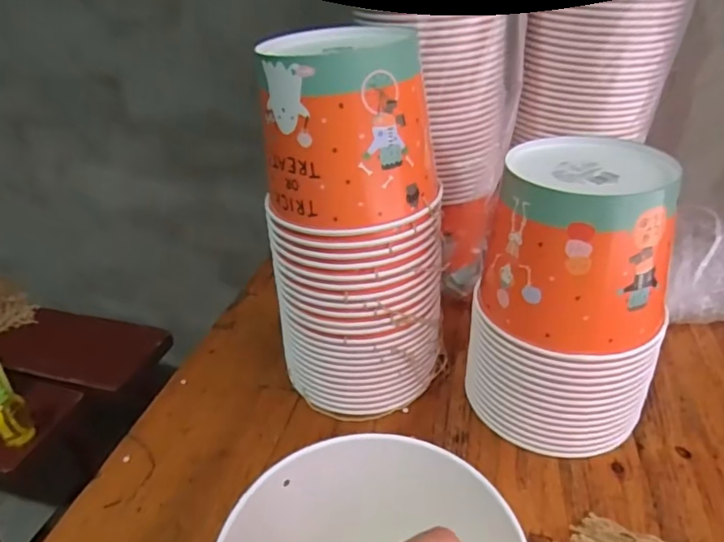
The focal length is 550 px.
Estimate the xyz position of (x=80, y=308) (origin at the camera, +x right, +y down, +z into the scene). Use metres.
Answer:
(-0.600, 0.080, 1.168)

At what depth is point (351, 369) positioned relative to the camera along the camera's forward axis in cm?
51.2

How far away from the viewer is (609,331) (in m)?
0.428

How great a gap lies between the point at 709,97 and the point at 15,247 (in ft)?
4.260

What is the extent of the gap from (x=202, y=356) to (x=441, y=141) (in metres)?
0.364

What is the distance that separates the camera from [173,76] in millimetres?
970

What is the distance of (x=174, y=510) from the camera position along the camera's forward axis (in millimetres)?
460

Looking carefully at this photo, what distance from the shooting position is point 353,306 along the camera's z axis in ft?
1.565

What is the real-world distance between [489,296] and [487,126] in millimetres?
217

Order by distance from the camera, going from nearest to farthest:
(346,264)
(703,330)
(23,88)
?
1. (346,264)
2. (703,330)
3. (23,88)

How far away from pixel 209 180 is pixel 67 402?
0.461 metres

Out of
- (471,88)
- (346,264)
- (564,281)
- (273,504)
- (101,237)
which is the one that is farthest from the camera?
(101,237)

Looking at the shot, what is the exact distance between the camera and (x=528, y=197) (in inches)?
16.31

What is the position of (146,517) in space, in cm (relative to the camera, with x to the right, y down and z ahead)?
(-18.0, 20.6, 45.8)

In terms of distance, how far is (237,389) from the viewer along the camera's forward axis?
584 mm

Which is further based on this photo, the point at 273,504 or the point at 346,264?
the point at 346,264

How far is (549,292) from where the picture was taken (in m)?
0.425

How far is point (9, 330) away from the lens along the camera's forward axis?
1.030 metres

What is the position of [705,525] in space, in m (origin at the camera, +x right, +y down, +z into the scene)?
(0.272, 0.201, 0.433)

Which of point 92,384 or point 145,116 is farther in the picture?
point 145,116

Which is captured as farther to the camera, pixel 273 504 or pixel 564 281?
pixel 564 281

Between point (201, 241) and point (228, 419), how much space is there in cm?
62.3

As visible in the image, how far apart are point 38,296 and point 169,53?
59.6 centimetres
